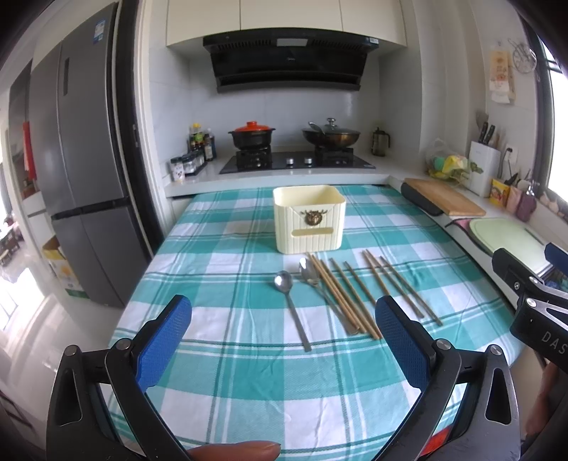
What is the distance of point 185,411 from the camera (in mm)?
208

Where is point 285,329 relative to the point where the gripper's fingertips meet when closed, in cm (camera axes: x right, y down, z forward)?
(0.6, 12.3, 21.2)

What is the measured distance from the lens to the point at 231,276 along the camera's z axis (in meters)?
0.462

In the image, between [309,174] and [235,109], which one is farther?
[235,109]

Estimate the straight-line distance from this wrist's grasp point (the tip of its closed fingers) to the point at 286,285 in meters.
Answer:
0.295

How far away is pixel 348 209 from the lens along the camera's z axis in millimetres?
723

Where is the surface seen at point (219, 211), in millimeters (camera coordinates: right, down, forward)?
(-220, -82, 746)

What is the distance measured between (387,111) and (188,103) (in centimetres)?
126.6

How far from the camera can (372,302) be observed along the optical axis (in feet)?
1.244

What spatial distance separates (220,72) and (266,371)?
134.9 centimetres

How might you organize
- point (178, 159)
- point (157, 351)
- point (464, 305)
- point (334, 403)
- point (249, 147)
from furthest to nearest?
point (249, 147) > point (178, 159) > point (464, 305) > point (334, 403) > point (157, 351)

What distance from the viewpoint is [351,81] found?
3.498 feet

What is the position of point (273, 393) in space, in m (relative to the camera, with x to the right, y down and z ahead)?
(-0.012, 0.218, 0.244)

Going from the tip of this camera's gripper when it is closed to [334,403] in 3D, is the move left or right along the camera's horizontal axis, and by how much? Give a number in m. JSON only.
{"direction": "right", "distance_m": 0.070}

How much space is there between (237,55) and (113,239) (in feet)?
3.930

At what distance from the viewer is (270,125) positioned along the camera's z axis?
128.6 centimetres

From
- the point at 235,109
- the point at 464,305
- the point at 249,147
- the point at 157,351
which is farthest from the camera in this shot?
the point at 235,109

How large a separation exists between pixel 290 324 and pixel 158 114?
0.988 meters

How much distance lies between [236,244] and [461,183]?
1.061 metres

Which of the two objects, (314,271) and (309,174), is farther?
(309,174)

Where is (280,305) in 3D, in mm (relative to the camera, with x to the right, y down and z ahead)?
(-2, 130, 390)

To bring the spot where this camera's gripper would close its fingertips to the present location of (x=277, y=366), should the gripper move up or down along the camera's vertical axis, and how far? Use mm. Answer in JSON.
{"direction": "down", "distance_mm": 160}

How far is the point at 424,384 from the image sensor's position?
2.17 inches

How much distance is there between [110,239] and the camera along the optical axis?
3.002 ft

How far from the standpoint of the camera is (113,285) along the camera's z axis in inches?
42.89

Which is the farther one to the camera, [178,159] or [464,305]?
[178,159]

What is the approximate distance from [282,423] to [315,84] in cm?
145.7
